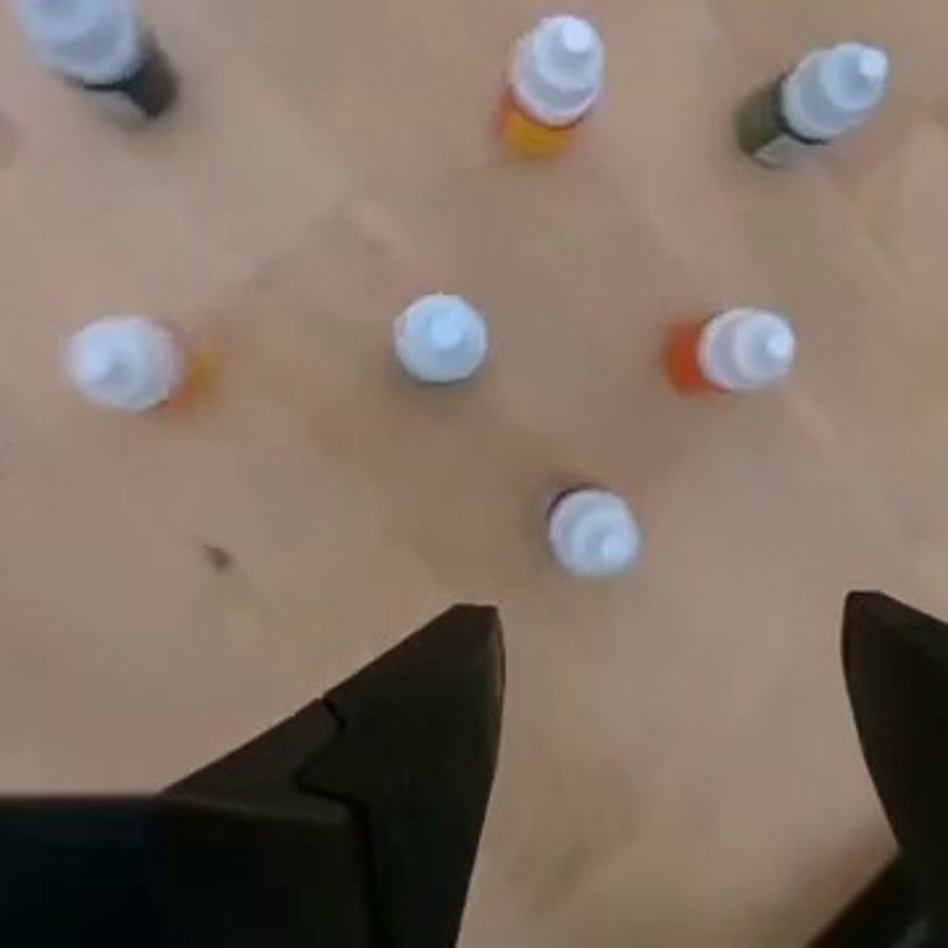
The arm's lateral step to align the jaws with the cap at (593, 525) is 11 mm left.
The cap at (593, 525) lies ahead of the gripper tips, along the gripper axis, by 66 mm.
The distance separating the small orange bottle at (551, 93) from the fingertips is 112 mm.
